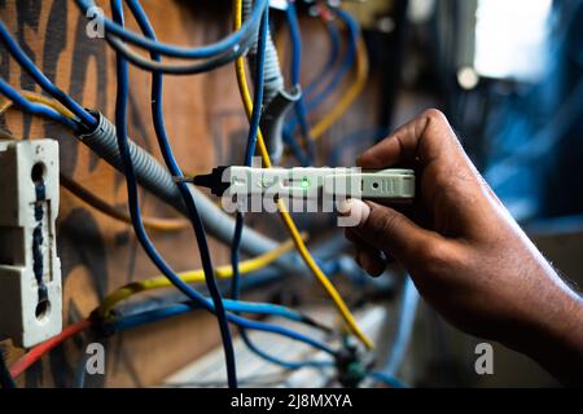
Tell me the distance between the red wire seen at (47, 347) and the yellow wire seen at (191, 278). 115 mm
